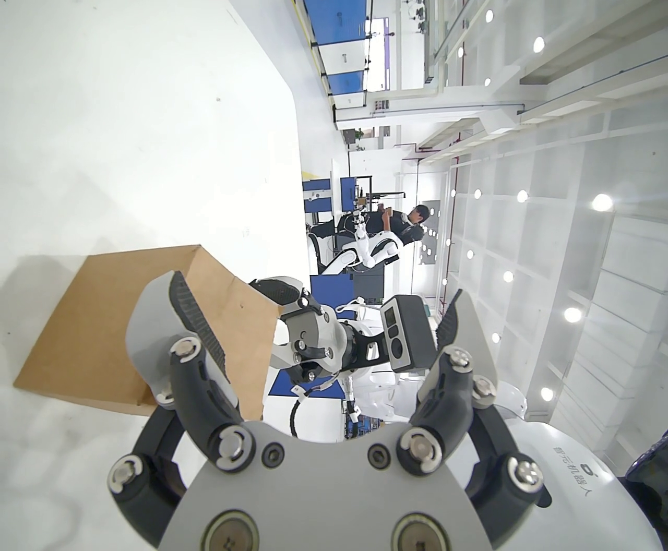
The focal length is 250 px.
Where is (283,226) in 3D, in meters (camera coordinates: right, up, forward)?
(-0.092, 0.123, 0.550)

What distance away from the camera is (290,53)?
9.690 feet

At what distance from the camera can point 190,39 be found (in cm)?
23.9

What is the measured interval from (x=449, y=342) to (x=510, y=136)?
6354 millimetres

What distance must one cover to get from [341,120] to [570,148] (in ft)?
13.815

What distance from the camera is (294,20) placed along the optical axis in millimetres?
3095

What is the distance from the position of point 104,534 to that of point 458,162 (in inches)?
313.24

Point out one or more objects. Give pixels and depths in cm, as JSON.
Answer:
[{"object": "carton", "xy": [103, 323], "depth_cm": 11.9}]

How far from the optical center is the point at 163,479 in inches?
2.61

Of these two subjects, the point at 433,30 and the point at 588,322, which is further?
the point at 433,30

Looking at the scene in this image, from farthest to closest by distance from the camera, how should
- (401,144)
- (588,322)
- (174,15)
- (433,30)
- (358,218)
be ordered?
(401,144), (433,30), (588,322), (358,218), (174,15)

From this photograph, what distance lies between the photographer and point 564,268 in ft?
12.272

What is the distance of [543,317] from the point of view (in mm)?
4140

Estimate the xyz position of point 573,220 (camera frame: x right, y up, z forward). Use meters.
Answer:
(3.739, 0.922, 3.522)

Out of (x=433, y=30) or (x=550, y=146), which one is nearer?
(x=550, y=146)

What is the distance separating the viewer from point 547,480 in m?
0.313

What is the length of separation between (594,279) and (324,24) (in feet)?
18.316

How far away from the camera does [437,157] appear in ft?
20.295
